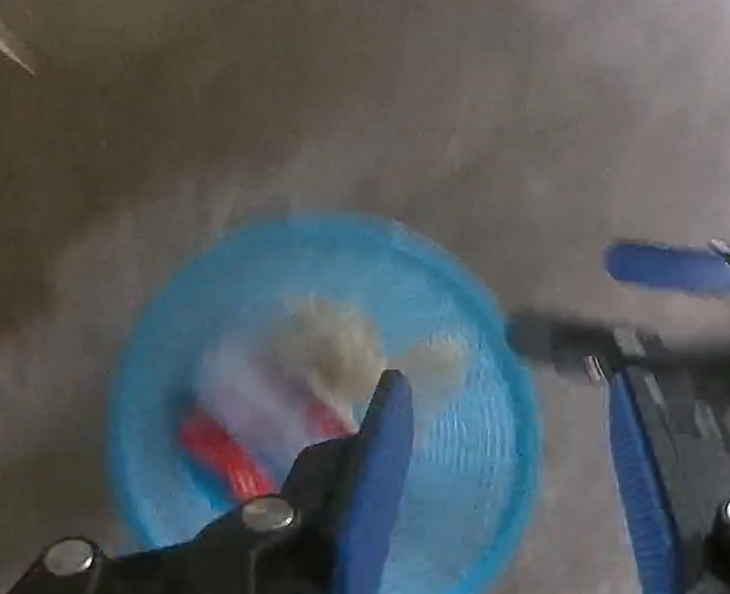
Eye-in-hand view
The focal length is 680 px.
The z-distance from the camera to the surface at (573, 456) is 68.4 cm.
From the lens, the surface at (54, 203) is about 56.6 cm away.
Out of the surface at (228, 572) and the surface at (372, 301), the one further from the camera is the surface at (372, 301).
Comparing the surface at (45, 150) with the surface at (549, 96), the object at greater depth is the surface at (549, 96).
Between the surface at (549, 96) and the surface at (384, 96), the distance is 20.1 cm.
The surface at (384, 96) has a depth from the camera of 66.8 cm.
